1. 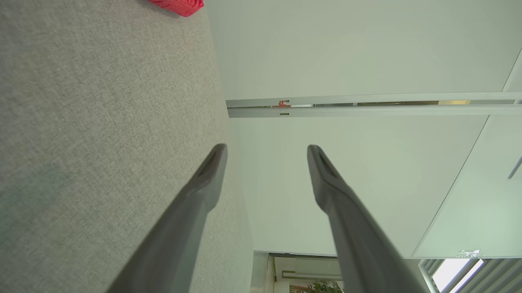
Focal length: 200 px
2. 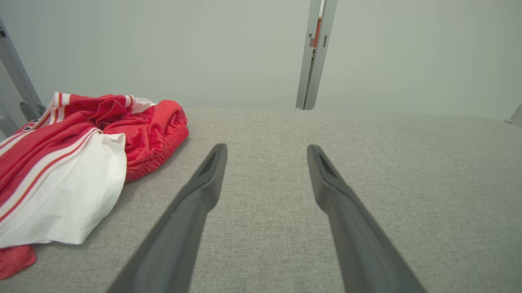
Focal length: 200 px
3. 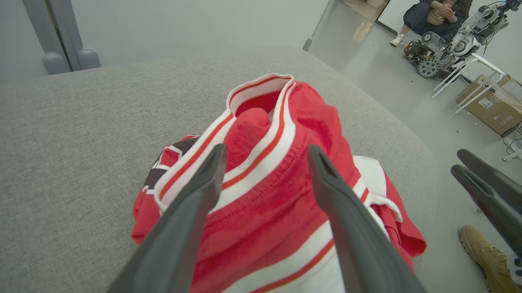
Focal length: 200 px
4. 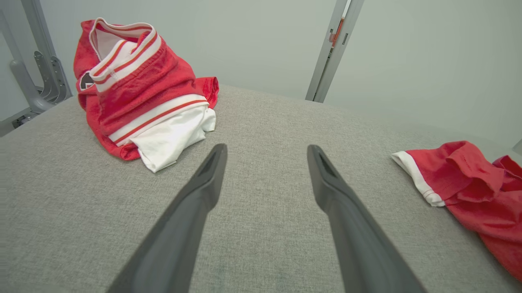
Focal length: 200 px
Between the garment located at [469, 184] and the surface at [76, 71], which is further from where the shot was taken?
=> The more distant is the surface at [76, 71].
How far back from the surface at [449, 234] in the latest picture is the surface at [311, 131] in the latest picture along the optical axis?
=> 11.6 centimeters.
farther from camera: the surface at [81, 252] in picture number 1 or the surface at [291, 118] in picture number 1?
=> My answer is the surface at [291, 118] in picture number 1.
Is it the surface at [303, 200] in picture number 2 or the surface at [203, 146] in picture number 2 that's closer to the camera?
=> That would be the surface at [303, 200] in picture number 2.
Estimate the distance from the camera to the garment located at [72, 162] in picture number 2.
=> Somewhere near 21.3 centimeters.
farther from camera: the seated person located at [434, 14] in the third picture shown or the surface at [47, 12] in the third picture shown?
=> Farther: the seated person located at [434, 14] in the third picture shown
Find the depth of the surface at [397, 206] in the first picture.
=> Roughly 91.2 centimeters from the viewpoint.
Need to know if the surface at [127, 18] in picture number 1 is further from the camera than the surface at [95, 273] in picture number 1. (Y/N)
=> Y.
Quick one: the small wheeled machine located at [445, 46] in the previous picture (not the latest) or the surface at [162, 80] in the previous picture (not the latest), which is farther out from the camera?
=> The small wheeled machine located at [445, 46] in the previous picture (not the latest), by depth.
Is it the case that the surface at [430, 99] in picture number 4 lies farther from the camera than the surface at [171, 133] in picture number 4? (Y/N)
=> Y.
